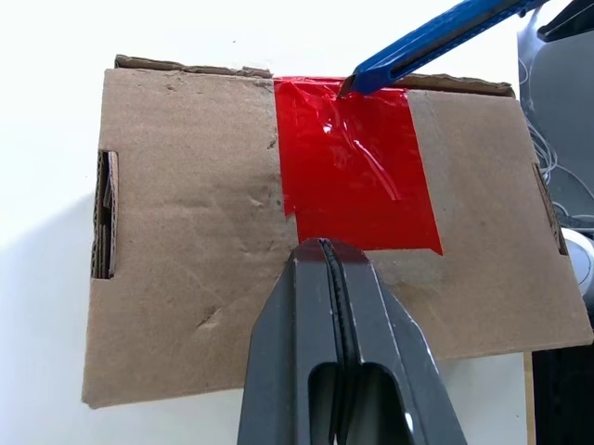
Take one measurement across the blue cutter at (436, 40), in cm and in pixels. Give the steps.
Real size ≈ 1.0 cm
Edges: (427, 23), (443, 53)
Size in pixels = √((443 - 427)² + (53 - 23)²) = 34 px
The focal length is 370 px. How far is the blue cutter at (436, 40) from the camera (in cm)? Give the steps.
Distance from the camera = focal length · real size / size in pixels = 370 · 1.0 / 34 = 10.9 cm
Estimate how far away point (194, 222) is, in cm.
10.0
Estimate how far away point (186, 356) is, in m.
0.088
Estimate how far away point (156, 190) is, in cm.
10.6
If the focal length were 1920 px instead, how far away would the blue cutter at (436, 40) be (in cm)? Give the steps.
Distance from the camera = focal length · real size / size in pixels = 1920 · 1.0 / 34 = 56.5 cm
